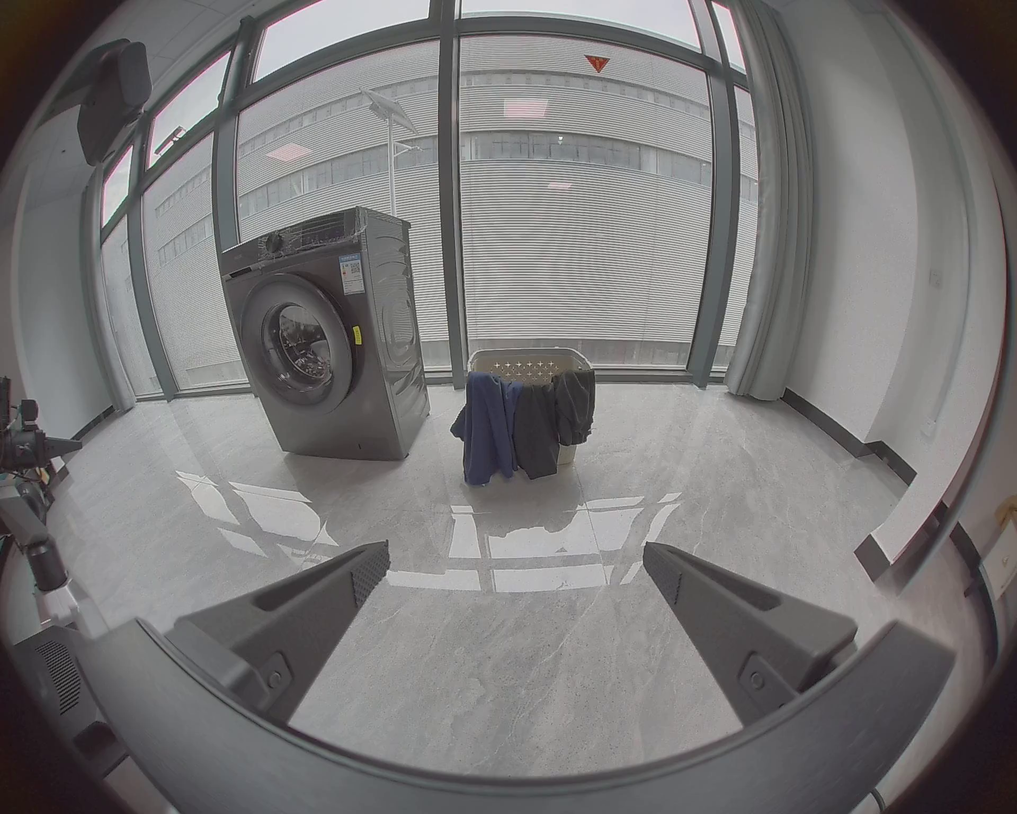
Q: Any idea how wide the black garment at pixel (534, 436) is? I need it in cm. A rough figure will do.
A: 13
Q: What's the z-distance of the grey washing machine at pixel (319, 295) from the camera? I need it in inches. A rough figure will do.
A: 25
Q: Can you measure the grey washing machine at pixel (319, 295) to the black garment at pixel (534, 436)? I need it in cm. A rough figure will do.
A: 73
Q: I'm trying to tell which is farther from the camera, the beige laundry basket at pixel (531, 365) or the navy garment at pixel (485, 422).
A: beige laundry basket
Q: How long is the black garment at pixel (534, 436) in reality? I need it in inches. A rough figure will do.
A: 11
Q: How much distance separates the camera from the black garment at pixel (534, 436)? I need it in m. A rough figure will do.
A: 0.80
